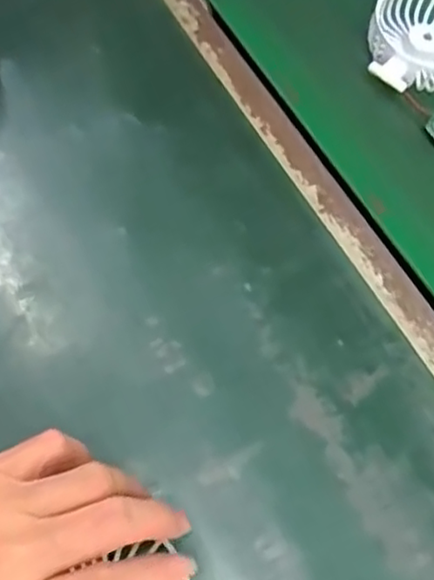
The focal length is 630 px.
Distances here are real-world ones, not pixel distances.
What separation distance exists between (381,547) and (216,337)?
0.141 meters

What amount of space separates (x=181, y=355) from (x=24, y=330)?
0.308 feet

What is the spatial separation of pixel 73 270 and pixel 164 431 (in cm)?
11.0

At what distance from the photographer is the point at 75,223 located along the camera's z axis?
15.56 inches

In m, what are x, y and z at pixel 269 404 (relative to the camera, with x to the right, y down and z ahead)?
(0.029, 0.065, 0.368)

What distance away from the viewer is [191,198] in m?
0.404

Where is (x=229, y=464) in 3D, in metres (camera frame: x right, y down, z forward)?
(0.006, 0.095, 0.354)

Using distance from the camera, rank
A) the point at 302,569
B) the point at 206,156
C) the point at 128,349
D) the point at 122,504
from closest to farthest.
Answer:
the point at 122,504 → the point at 302,569 → the point at 128,349 → the point at 206,156

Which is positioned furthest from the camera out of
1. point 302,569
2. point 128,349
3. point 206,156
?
point 206,156

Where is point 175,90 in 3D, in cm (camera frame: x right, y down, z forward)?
(-2.9, -13.6, 42.4)

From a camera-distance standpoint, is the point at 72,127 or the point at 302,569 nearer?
the point at 302,569

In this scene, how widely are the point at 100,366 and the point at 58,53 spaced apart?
0.748 feet

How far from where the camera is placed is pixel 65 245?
0.389m

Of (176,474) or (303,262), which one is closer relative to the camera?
(176,474)

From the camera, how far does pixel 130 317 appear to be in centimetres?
37.5

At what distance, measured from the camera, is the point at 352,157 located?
510mm

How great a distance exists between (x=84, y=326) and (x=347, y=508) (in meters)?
0.178

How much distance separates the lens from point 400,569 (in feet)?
1.119

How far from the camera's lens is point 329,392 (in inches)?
14.74

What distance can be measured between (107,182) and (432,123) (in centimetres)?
23.2

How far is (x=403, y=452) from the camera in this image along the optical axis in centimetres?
36.2

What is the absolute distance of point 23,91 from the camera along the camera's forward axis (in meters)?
0.421
